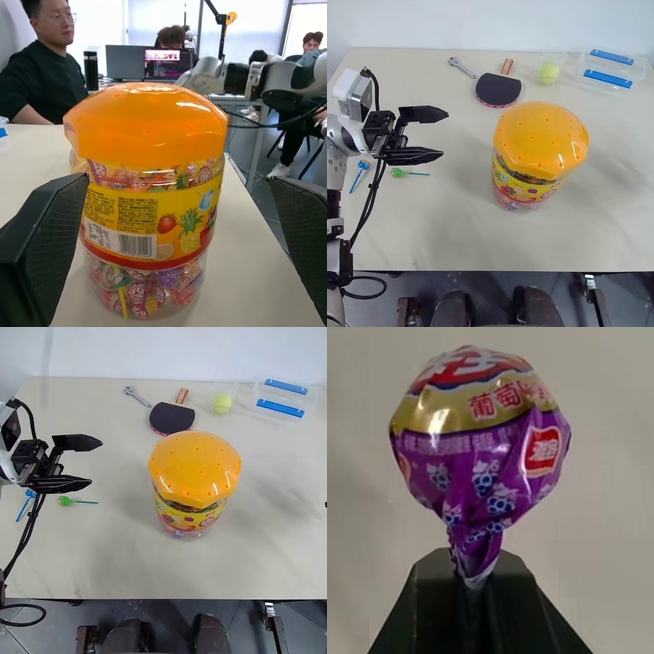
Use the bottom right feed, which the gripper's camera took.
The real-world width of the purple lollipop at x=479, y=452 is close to 1.1 in.
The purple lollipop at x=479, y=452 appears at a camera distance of 2.8 in.
